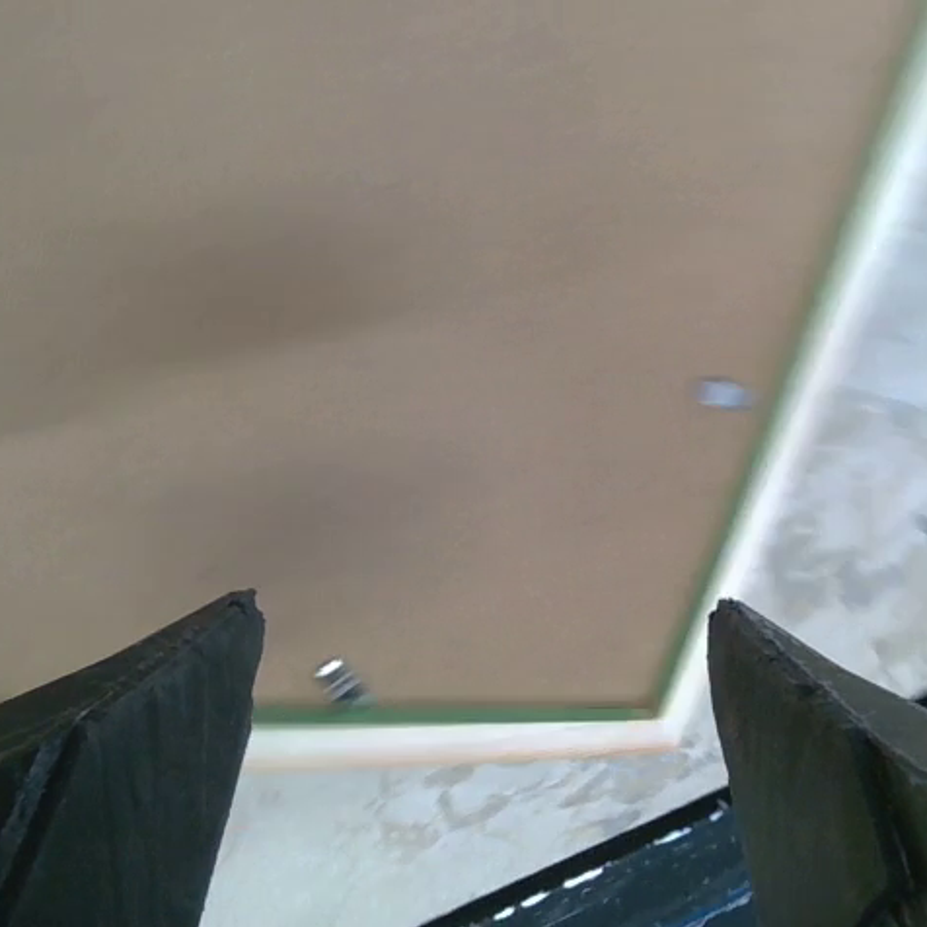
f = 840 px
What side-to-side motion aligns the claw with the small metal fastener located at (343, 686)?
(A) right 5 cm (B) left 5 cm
(B) left 5 cm
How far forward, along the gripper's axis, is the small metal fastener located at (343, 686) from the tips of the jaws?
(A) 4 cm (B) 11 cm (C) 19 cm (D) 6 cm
(A) 4 cm
